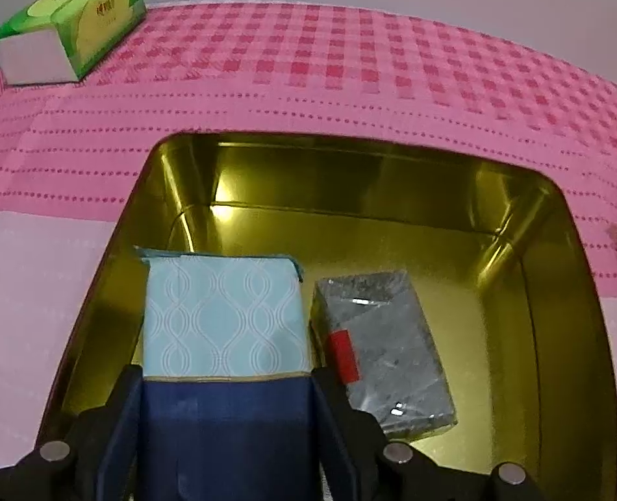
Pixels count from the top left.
Question: Is the surface at 388,149 less than 4.3 inches away from where the picture was taken? Return a boolean.
Answer: false

Question: What depth does the camera see the surface at 404,259 at? Tell me briefly.
Answer: Its depth is about 7.2 inches.

Question: Could you tell me how far apart the surface at 291,191 and the surface at 199,87 really are? Tell me briefly.
Answer: roughly 5.5 inches

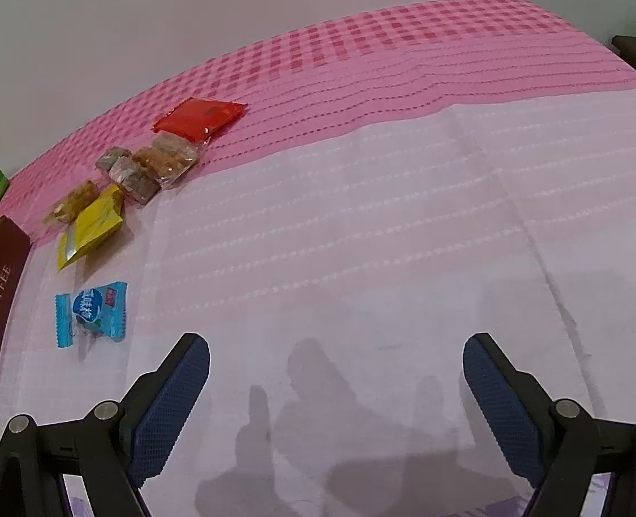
Question: Is the surface at 571,68 less than 4 inches away from where the picture was taken? Return a boolean.
Answer: false

Question: What depth does the camera see the surface at 221,234 at? Tell me briefly.
Answer: Its depth is about 8.7 inches.

Question: Could you tell me how far apart the surface at 549,52 and the surface at 571,68 really are? Tell me briefly.
Answer: roughly 1.4 inches

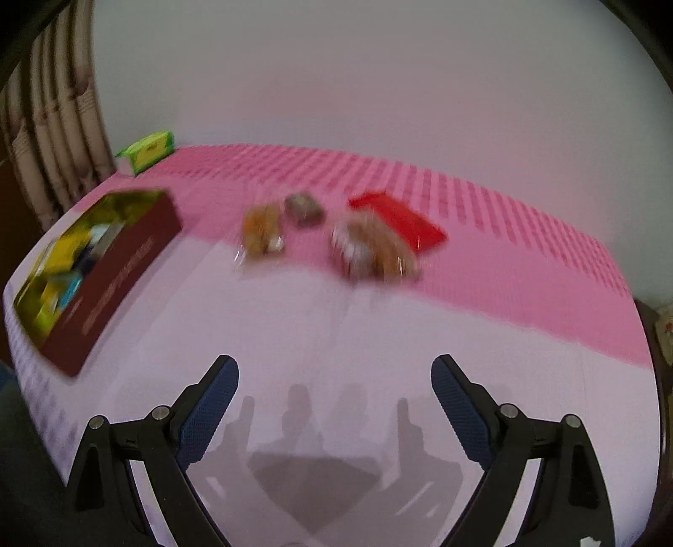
Question: Is the surface at 483,408 less than 7 inches away from where the picture was taken? Return a boolean.
Answer: true

Question: What depth does the camera see the surface at 442,384 at? Tell me briefly.
Answer: Its depth is about 3.8 inches.

Question: Could you tell me how far apart the surface at 442,384 and the surface at 467,483 really are? Tell me briefly.
Answer: roughly 3.7 inches

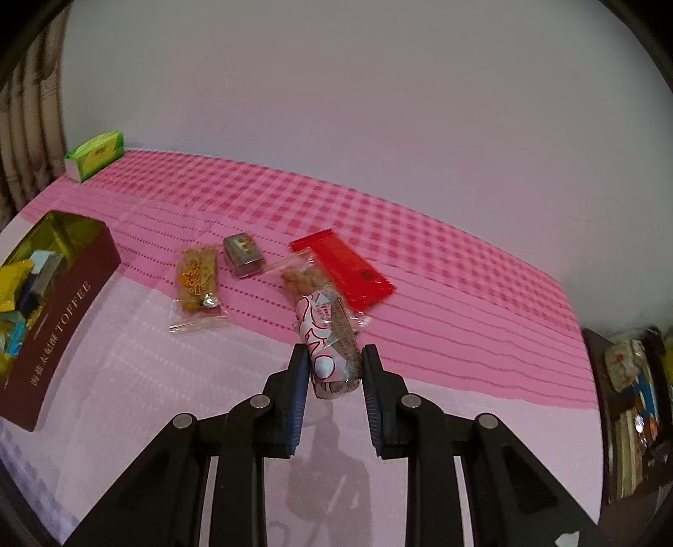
Question: Is the surface at 192,288 less than 4 inches away from where the picture was taken? Return a boolean.
Answer: false

Question: What depth does the camera see the surface at 454,171 at? Tell me briefly.
Answer: Its depth is about 13.5 inches.

Question: Could you tell me how far apart the surface at 240,293 and the surface at 502,243 really are? Tell me briefly.
Answer: roughly 17.3 inches

